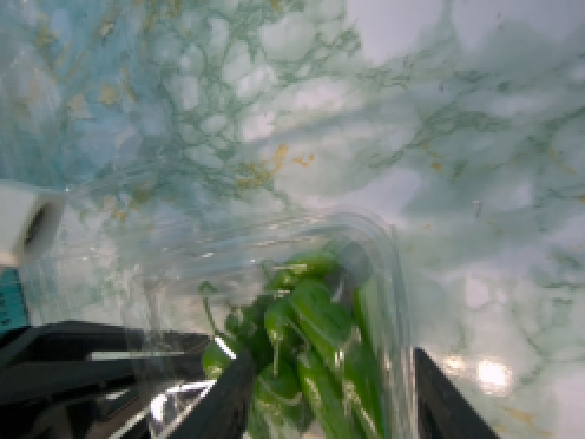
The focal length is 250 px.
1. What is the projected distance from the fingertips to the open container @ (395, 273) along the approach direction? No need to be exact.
0.05 metres
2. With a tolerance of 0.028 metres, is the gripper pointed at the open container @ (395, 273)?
no
